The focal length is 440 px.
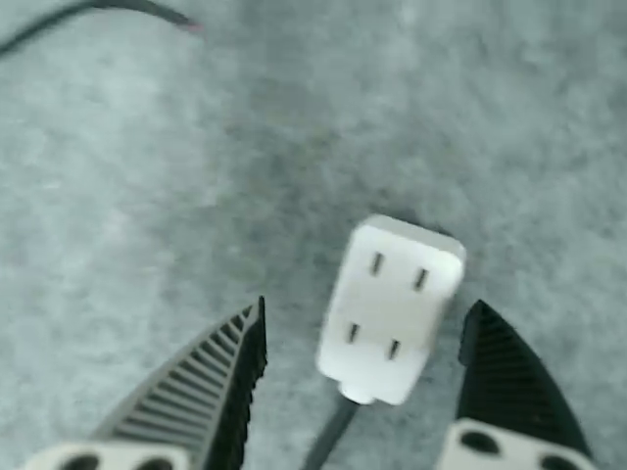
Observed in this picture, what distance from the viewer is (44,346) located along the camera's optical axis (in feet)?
0.534

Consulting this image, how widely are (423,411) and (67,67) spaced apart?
5.96 inches

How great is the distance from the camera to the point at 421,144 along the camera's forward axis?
0.392 ft

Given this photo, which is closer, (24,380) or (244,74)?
(244,74)

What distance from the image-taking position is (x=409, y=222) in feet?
0.413

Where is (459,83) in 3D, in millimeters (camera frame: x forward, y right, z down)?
(114, 40, -38)

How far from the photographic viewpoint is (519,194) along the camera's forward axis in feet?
0.391

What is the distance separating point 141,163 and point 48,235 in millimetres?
44

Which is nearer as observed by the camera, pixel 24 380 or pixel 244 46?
pixel 244 46

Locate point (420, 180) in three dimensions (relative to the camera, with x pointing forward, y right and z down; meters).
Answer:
(0.122, 0.032, -0.014)

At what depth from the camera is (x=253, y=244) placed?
13.5cm

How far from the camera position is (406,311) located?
12.3 centimetres

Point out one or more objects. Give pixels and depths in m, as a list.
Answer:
- white outlet socket (392, 293): 0.123 m

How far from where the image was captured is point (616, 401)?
12.4cm

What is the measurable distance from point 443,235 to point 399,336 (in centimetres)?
3.1

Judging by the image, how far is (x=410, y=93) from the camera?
116 millimetres
